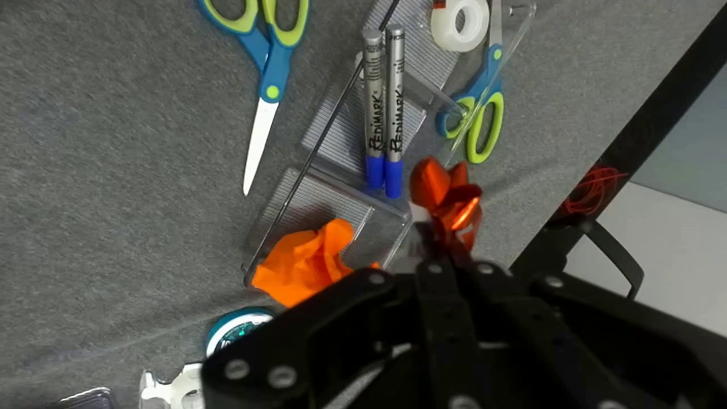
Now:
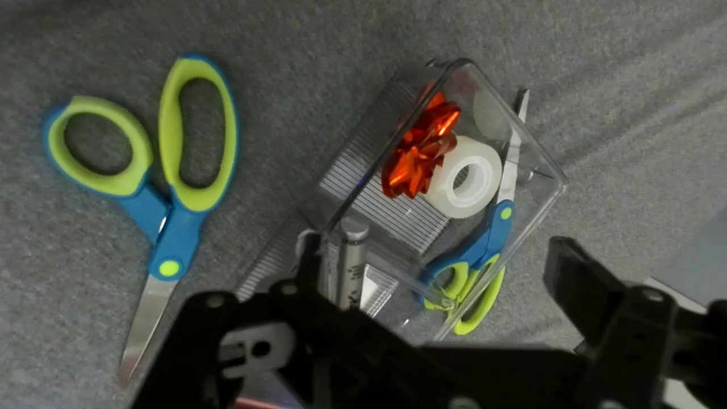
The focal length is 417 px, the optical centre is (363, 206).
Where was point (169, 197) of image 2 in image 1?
[269, 37]
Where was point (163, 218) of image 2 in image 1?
[266, 53]
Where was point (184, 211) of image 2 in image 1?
[279, 46]
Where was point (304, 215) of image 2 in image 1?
[353, 58]
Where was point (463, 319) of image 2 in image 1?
[477, 151]
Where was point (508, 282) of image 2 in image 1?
[507, 122]
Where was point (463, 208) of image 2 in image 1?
[465, 43]
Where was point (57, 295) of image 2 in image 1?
[204, 115]
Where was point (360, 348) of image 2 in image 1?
on the gripper
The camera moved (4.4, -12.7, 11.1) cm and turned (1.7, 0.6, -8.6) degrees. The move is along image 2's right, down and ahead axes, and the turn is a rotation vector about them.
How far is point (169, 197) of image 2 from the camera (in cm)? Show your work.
In image 1: (269, 37)
Lens distortion: small
Corrected for the turn = (269, 37) rotated by (-1.7, -0.6, 8.6) degrees = (291, 39)
Disparity in y = 39 − 197 = -158 px
Pixels from centre = 39 − 206 = -167 px
Depth = (focal length × move down − pixels from centre × move ahead) / disparity = (417 × (-12.7) − (-167) × 11.1) / (-158) = (-5295.9 − (-1853.7)) / (-158) = -3442.2 / (-158) = 21.8 cm
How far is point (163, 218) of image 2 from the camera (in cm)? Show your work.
In image 1: (266, 53)
Lens distortion: small
Corrected for the turn = (266, 53) rotated by (-1.7, -0.6, 8.6) degrees = (285, 54)
Disparity in y = 54 − 218 = -164 px
Pixels from centre = 54 − 206 = -152 px
Depth = (focal length × move down − pixels from centre × move ahead) / disparity = (417 × (-12.7) − (-152) × 11.1) / (-164) = (-5295.9 − (-1687.2)) / (-164) = -3608.7 / (-164) = 22.0 cm
